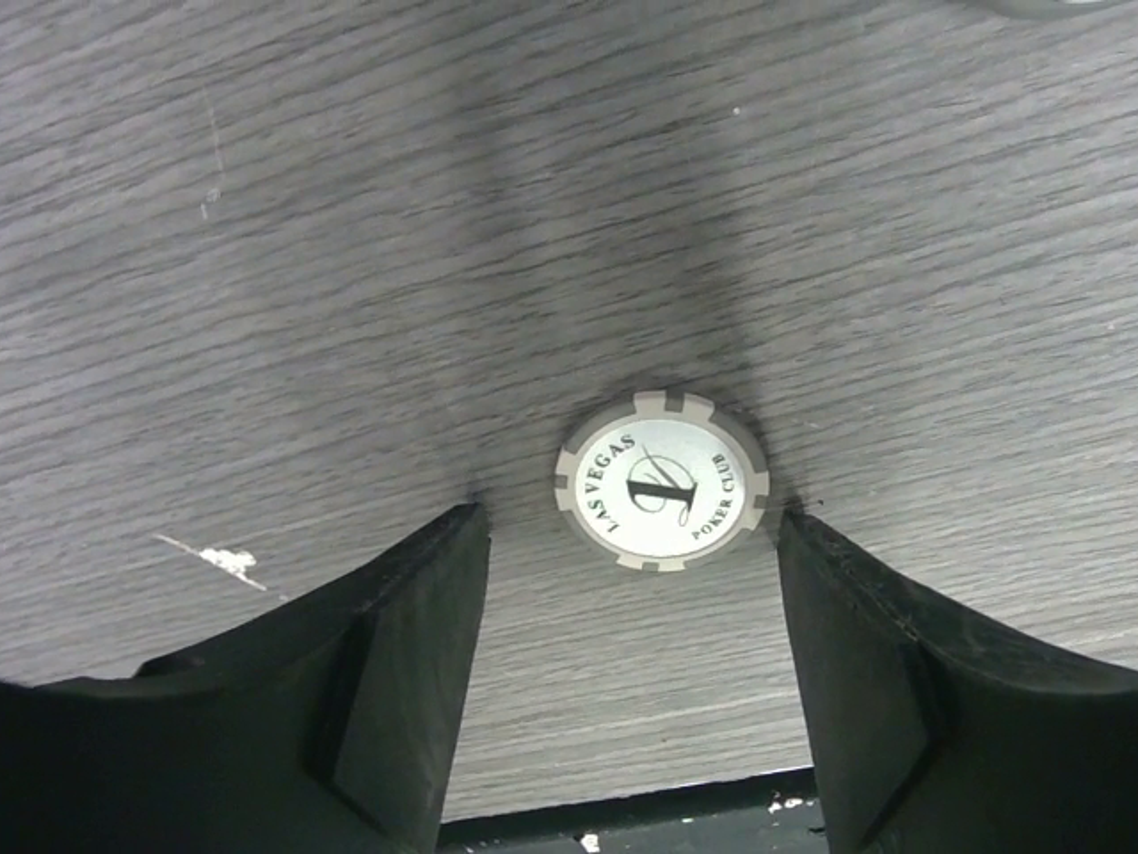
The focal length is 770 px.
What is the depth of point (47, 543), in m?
0.16
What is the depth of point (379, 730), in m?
0.09
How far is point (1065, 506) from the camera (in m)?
0.15
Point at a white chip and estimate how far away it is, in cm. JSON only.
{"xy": [664, 479], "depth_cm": 14.2}
